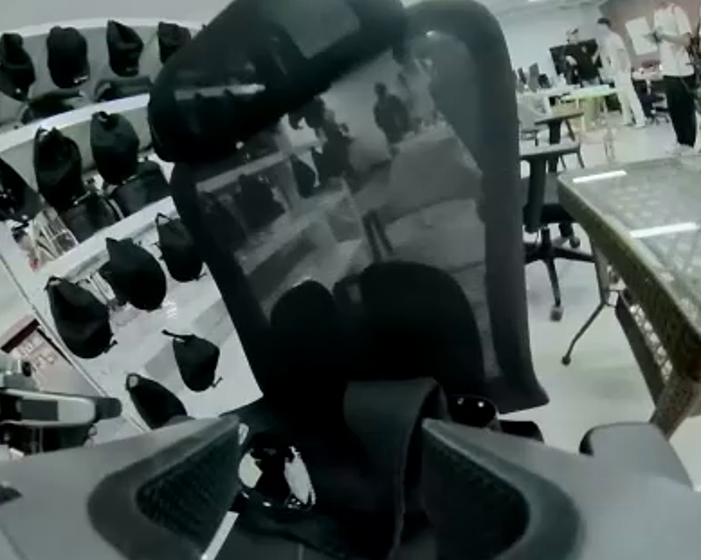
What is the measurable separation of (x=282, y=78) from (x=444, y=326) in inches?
14.79

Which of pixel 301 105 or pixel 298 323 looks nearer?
pixel 301 105

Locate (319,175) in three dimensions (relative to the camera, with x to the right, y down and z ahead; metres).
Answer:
(-0.039, -0.139, 0.346)

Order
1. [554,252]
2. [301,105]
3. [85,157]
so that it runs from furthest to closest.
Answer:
[554,252], [85,157], [301,105]

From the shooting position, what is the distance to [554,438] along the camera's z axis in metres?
0.68

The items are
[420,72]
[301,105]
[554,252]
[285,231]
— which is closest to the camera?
[420,72]

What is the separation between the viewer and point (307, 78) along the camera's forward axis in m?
0.29

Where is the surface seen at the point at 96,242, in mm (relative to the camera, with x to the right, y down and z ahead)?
(-776, -125, 631)

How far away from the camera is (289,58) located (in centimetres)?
27.4

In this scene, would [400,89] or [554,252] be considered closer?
[400,89]

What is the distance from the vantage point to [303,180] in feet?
1.17

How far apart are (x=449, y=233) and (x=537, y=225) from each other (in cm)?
96.3

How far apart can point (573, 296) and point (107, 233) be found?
190.5cm

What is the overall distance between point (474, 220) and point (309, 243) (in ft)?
0.71

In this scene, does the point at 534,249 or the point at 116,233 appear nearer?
the point at 116,233

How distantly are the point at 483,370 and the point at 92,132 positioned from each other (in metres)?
1.20

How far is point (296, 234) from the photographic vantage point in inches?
15.16

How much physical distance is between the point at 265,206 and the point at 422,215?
22.8cm

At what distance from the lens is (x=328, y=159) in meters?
0.34

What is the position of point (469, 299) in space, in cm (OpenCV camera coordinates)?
(14.1, 2.3, 31.0)

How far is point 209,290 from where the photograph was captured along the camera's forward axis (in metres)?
1.02

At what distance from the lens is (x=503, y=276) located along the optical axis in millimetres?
288

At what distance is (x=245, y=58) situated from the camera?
28.0 cm
